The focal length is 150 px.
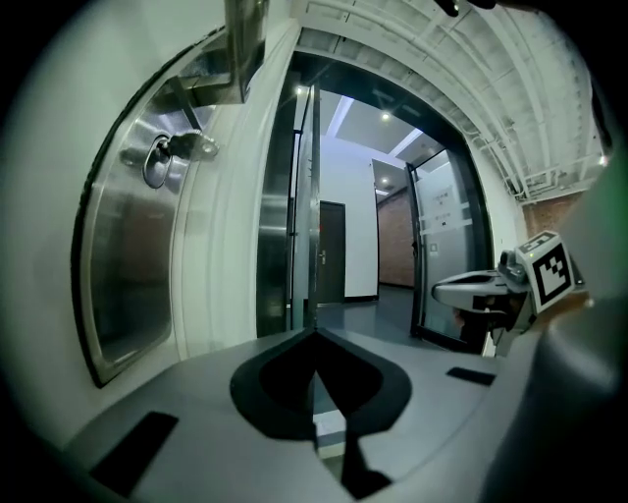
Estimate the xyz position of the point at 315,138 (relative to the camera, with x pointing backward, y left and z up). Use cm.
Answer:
(-52.7, -1.3, 47.4)

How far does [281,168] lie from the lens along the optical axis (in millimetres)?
444

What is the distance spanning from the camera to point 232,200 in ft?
0.490

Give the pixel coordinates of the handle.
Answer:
(245, 40)

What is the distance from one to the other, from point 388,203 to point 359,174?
128.5cm

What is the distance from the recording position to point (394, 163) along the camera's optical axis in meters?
4.099

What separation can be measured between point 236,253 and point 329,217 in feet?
11.128

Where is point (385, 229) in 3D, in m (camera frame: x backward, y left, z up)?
(-4.245, -2.232, 0.692)

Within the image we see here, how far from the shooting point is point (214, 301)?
125 mm

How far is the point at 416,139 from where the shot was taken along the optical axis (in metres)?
2.958

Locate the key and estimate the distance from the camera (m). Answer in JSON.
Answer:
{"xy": [189, 147], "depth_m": 0.088}

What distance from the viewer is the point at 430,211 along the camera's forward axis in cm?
147.4

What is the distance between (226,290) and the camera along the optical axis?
142 millimetres

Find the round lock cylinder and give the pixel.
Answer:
(155, 164)

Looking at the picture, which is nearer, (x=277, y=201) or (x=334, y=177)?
(x=277, y=201)

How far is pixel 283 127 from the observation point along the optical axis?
459mm

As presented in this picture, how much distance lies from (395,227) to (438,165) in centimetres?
277.9

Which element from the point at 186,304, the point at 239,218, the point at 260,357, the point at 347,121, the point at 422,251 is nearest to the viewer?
the point at 260,357

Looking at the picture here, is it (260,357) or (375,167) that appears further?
(375,167)

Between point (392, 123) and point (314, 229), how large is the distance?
4.375 metres
